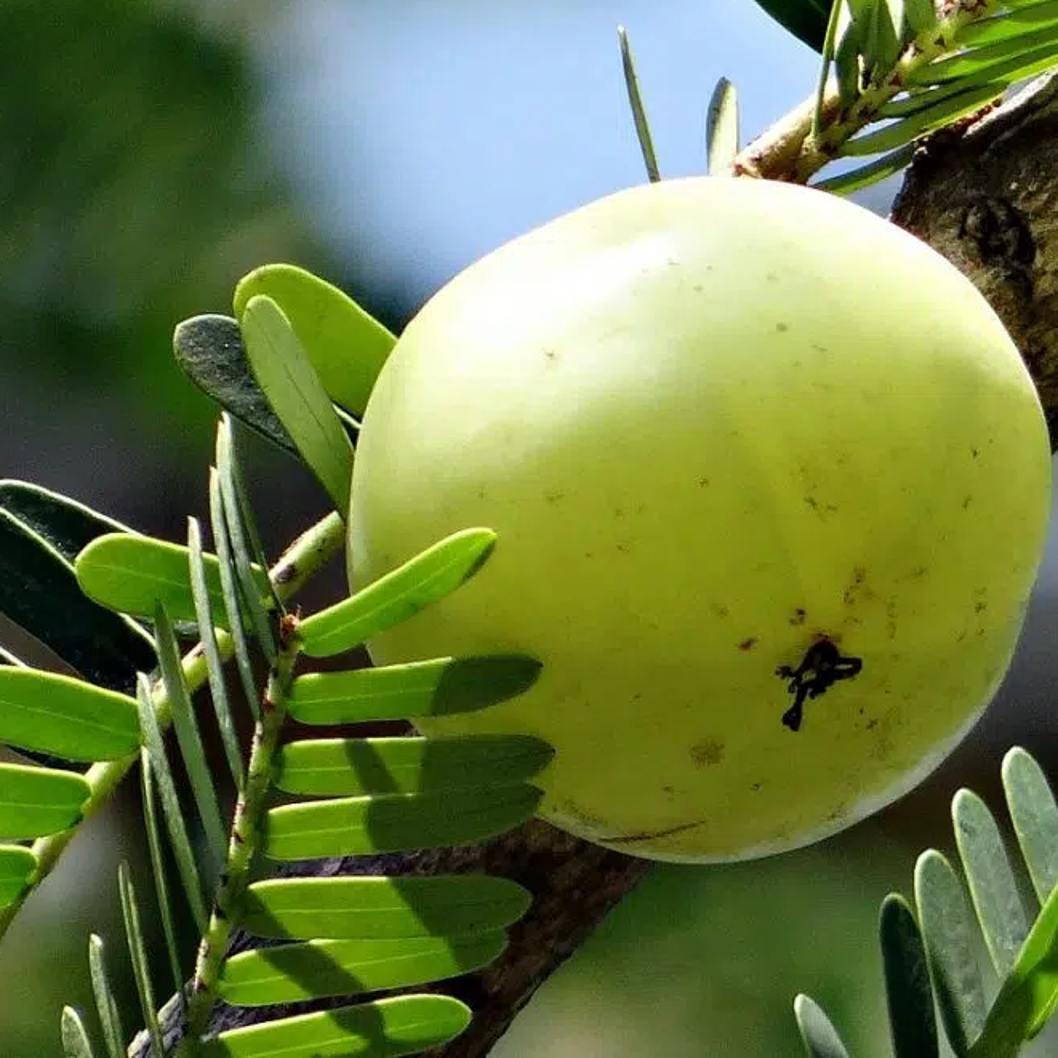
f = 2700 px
- Let's figure out how wide the pale green fruit seen at 716,506 is.
- Around 0.032 m
- Let's figure out how wide the green leaf seen at 380,905 is.
- Around 0.003 m
- Please tell me the depth of the pale green fruit seen at 716,506 as seen from the camera.
- Around 0.120 m
- From where this photo was taken, how far away is the green leaf seen at 380,905?
- Around 0.131 m
